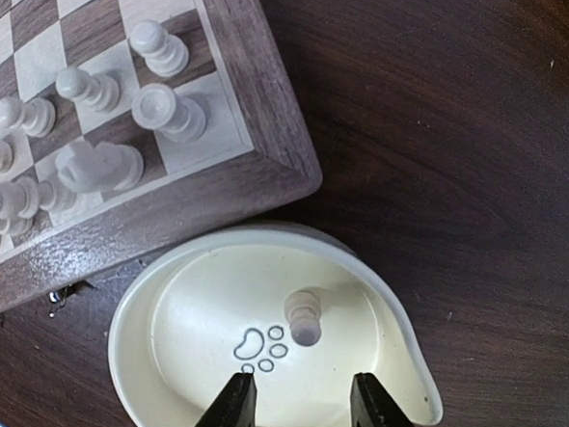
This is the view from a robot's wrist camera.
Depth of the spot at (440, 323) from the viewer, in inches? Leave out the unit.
5.9
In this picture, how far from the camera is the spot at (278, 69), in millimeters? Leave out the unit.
112
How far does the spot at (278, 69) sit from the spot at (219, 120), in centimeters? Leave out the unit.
2.8
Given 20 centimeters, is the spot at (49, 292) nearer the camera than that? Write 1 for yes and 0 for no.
1
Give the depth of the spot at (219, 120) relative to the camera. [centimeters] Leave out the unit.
11.4
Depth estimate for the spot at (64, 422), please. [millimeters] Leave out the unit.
160
